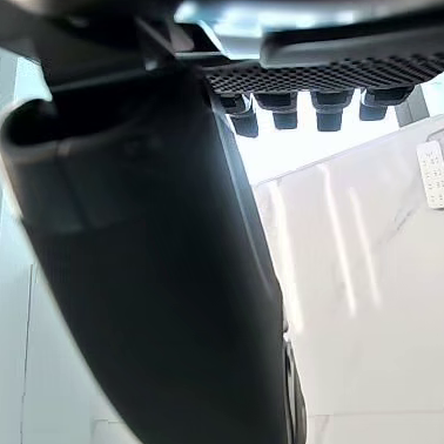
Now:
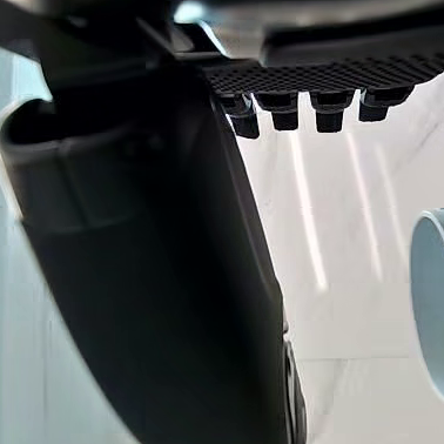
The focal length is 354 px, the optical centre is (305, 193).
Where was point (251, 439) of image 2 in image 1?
on the gripper
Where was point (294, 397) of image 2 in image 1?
on the gripper
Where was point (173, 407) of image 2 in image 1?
on the gripper
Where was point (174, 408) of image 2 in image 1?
on the gripper
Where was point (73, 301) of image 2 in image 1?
on the gripper
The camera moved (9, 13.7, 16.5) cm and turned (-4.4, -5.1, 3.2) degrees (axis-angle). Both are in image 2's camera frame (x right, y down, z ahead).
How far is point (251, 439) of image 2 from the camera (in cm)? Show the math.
Match in image 1: it moves with the camera, so can't triangulate
Depth: about 7.3 cm
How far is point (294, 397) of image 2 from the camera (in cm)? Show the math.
Match in image 1: it moves with the camera, so can't triangulate
Depth: about 9.1 cm
